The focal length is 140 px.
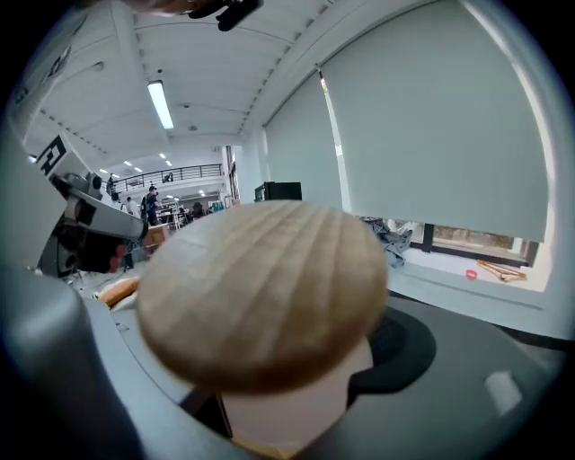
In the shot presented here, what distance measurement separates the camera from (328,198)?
1646 mm

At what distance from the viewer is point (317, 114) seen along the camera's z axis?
140.8 cm

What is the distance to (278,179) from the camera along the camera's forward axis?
2596 millimetres

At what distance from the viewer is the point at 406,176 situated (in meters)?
0.83

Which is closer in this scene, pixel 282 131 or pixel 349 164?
pixel 349 164

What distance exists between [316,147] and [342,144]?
1.343 feet

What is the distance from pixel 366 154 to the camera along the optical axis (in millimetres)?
1089

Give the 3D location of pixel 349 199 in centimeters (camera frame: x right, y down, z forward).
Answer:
(67.6, -31.5, 140.8)

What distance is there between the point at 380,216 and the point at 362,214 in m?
0.20

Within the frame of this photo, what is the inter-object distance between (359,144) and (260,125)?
2494 mm

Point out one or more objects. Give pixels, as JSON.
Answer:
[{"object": "round wooden lid", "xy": [261, 288]}]

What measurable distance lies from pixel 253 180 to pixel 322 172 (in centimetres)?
211.7

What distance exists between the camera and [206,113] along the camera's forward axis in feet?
6.78

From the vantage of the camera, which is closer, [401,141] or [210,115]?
[401,141]

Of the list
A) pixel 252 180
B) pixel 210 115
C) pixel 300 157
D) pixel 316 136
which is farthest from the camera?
pixel 252 180

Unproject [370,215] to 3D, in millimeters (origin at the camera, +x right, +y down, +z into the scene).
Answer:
(822, -122, 1223)

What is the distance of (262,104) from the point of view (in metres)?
1.98

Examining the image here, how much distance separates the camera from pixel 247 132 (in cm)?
299.2
